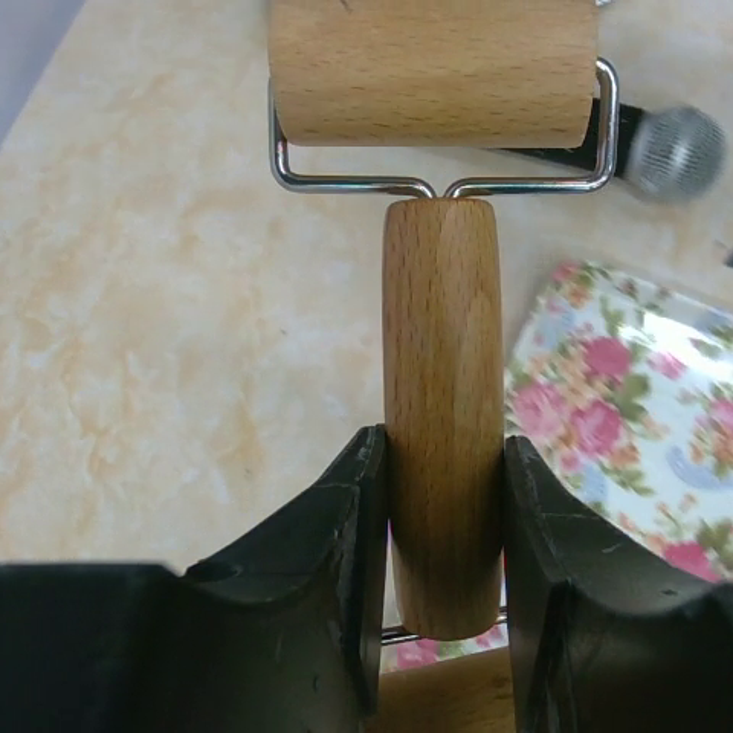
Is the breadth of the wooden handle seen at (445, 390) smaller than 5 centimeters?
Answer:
Yes.
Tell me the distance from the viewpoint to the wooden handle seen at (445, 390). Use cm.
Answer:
12.7 centimeters.
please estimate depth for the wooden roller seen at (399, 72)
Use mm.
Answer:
120 millimeters.
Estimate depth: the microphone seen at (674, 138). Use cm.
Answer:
34.0 centimeters.
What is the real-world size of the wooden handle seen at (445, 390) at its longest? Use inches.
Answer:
3.4 inches.
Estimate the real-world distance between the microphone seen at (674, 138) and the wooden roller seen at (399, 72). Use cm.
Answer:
26.3 centimeters.
